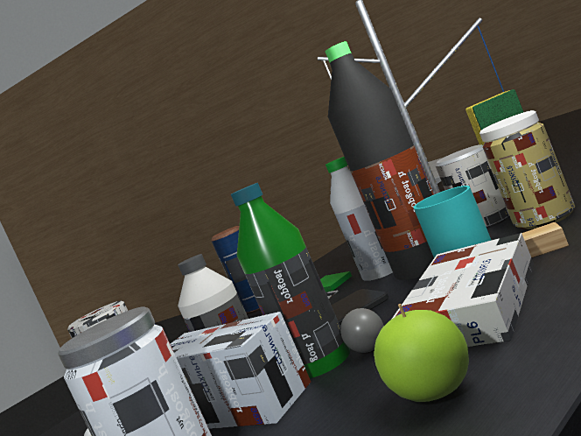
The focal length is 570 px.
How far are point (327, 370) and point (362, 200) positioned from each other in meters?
0.268

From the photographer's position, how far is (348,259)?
98.0cm

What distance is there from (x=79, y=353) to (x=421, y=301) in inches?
11.83

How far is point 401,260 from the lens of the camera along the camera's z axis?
2.404ft

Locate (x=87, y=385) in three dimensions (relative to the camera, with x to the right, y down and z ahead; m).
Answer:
(-0.143, 0.118, 0.400)

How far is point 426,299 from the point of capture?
52.9 centimetres

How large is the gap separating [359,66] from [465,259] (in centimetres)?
28.3

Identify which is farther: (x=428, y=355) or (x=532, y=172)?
(x=532, y=172)

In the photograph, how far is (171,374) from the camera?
16.74 inches

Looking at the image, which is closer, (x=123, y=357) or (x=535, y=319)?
(x=123, y=357)

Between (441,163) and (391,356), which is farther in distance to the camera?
(441,163)

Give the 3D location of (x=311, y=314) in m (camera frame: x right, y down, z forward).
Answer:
(0.020, 0.094, 0.554)

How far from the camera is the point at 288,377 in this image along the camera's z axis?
52.5cm

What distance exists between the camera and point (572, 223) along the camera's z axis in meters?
0.684

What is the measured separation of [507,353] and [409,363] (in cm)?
9.8

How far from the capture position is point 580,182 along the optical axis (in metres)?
0.845

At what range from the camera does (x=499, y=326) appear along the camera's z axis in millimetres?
470
